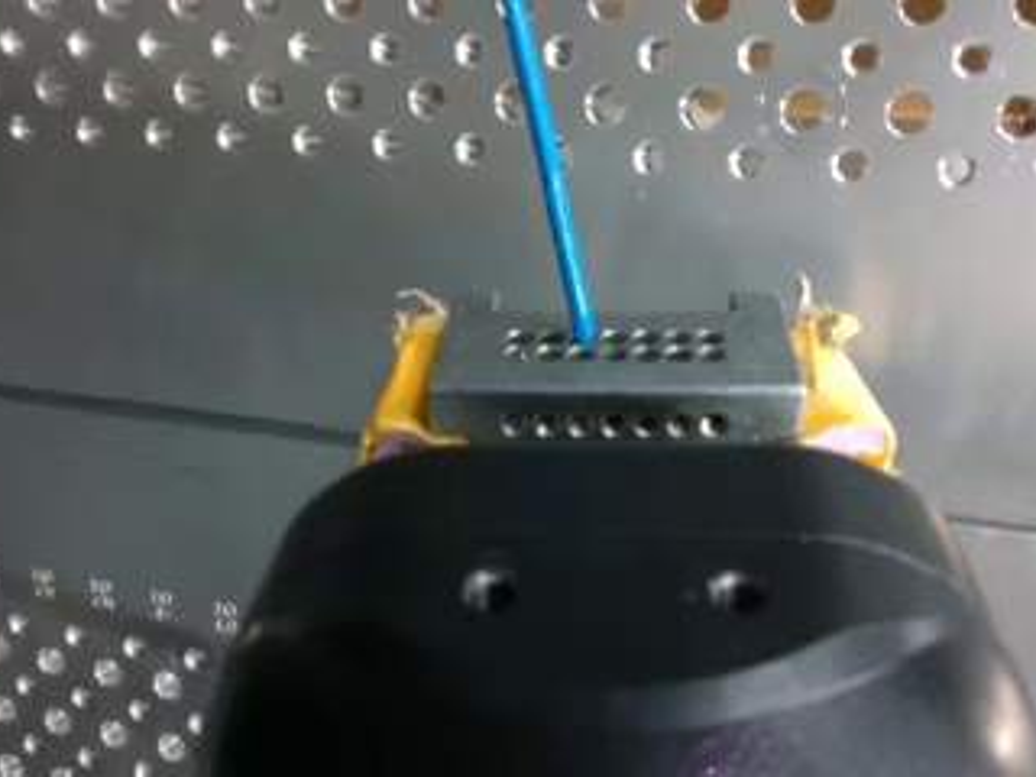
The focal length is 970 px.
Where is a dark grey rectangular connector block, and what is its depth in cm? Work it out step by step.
Location: (687, 377)
Endpoints: (435, 369), (798, 369)
Size in the image = 798 - 435 = 363 px
True size ≈ 4.1 cm
Distance from the camera = focal length · true size / size in the image = 970 · 4.1 / 363 = 11.0 cm
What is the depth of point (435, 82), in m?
0.211
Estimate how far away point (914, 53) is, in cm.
18.4
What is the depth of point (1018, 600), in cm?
20.2
